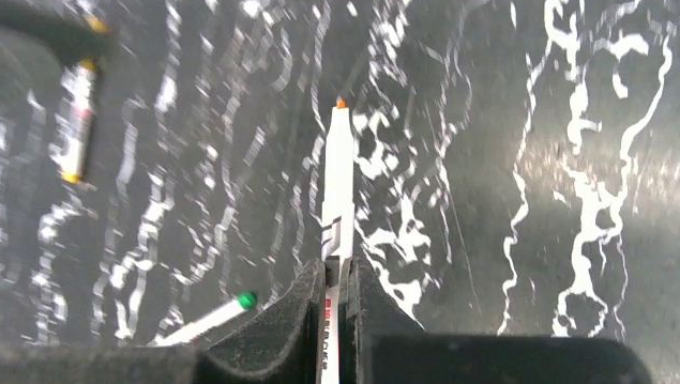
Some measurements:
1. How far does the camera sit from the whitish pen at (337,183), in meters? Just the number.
0.142
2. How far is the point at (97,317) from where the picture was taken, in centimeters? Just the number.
41.4
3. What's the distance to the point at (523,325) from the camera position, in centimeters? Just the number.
24.8
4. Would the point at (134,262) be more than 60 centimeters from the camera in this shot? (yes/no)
No
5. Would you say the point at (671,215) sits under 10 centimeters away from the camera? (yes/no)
No
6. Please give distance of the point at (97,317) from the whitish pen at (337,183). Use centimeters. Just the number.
36.4
